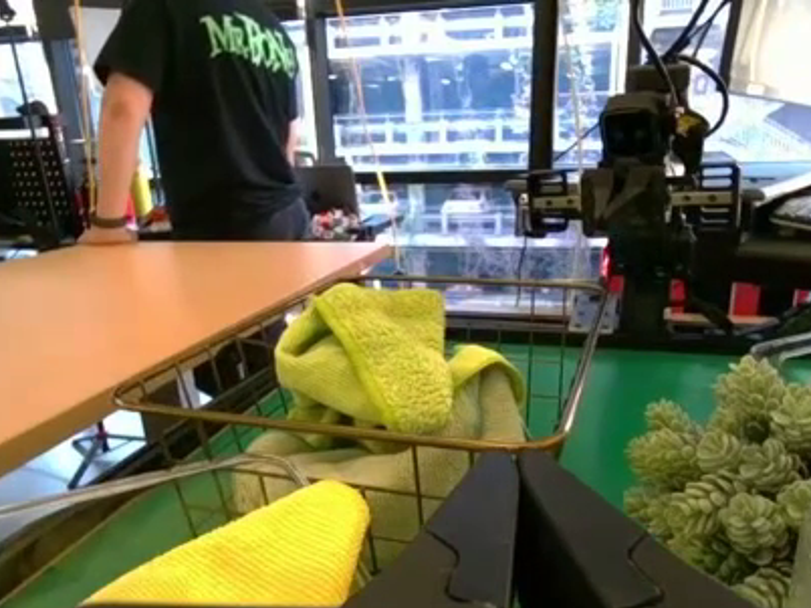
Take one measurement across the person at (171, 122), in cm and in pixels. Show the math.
Actual size: about 41.8 cm
Edge pixels: (99, 122), (293, 122)
Size in the image = 293 - 99 = 194 px
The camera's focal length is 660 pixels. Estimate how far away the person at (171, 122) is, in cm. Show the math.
Depth = focal length * actual size / size in the image = 660 * 41.8 / 194 = 142.2 cm
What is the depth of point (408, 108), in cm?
332.5
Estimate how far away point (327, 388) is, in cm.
31.6
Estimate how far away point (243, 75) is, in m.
1.43
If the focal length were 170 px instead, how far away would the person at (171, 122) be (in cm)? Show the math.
Depth = focal length * actual size / size in the image = 170 * 41.8 / 194 = 36.6 cm
